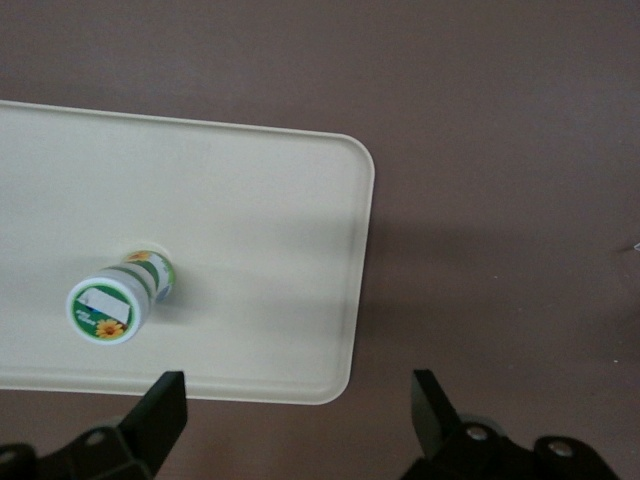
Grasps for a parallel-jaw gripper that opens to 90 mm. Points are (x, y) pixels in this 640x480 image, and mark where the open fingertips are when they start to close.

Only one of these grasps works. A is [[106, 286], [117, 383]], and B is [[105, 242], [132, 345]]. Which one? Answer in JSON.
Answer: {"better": "B", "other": "finger_hits_object"}

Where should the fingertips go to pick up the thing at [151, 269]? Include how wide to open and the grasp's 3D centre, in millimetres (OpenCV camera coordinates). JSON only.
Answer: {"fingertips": [[86, 261], [155, 330]], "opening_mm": 76, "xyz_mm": [-163, 45, 308]}

